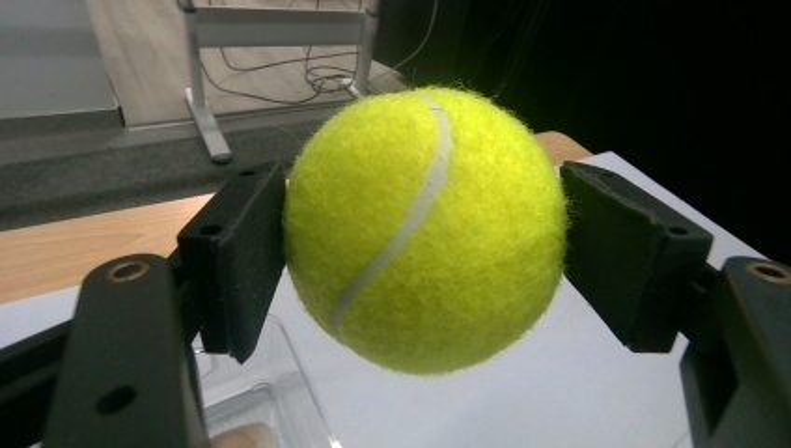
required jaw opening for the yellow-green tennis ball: 0.06 m.
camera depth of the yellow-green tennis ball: 0.07 m.
